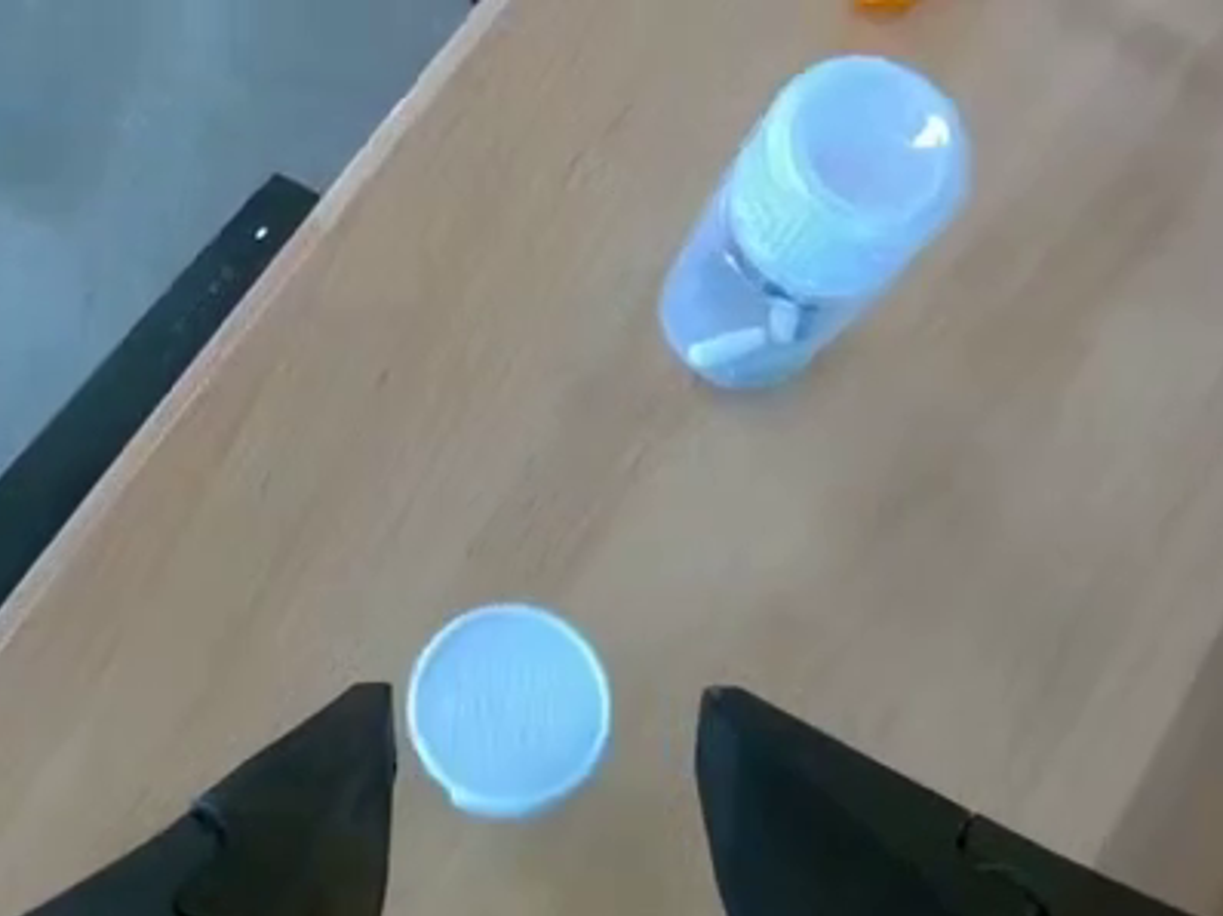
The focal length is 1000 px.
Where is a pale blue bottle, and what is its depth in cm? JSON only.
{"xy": [846, 185], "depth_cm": 14.4}
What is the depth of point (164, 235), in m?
1.182
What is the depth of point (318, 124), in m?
1.212
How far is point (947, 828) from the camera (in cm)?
7.3
